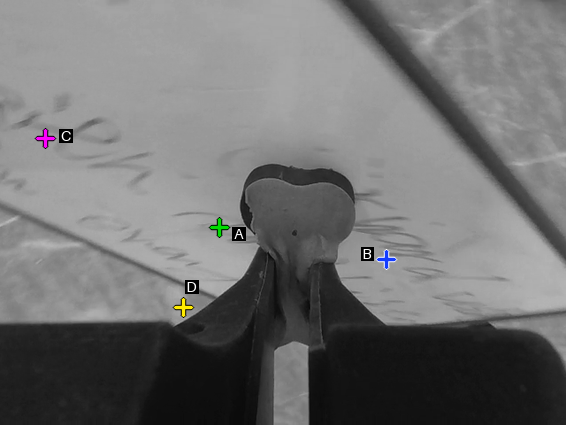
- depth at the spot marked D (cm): 29.4
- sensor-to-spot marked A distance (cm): 19.3
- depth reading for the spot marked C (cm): 16.6
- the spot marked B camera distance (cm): 17.7
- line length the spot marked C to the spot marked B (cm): 15.6
